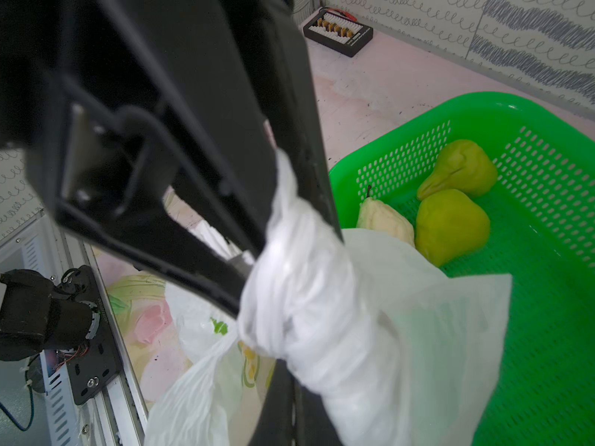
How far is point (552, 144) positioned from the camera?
0.889 feet

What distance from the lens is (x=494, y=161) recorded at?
33.1 centimetres

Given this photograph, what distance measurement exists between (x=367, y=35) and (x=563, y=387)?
0.578 metres

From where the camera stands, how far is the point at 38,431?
0.341 meters

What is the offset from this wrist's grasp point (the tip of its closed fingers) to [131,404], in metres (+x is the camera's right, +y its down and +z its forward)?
(-0.226, 0.183, 0.242)

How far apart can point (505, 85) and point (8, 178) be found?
909mm

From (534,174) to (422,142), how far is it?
126 mm

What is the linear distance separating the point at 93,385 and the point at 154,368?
0.281ft

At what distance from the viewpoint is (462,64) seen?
0.459 m

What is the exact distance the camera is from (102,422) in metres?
0.333

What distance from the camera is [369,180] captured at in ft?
1.079

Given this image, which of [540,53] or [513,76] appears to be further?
[513,76]

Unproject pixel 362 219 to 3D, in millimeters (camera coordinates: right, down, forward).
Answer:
(78, -4, 306)

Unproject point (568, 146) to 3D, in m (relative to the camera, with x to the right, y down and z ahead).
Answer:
(0.273, -0.072, 0.261)

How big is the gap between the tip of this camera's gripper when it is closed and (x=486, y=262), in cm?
31.8

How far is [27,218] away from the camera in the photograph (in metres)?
0.517

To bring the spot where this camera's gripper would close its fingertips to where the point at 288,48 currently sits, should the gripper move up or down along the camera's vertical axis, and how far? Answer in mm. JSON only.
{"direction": "up", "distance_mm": 91}

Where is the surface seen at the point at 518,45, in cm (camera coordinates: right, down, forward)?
(34.4, -25.9, 39.6)

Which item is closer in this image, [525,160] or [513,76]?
[525,160]

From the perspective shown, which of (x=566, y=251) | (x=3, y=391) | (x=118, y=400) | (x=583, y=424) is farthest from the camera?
(x=3, y=391)

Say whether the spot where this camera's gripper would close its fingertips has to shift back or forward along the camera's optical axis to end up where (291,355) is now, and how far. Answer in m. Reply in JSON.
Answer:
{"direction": "back", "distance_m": 0.034}

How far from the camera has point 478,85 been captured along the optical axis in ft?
1.383

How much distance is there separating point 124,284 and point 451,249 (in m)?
0.484

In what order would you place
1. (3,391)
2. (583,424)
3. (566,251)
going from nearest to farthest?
(583,424), (566,251), (3,391)

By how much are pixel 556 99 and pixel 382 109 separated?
0.258m

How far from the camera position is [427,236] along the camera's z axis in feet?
0.967
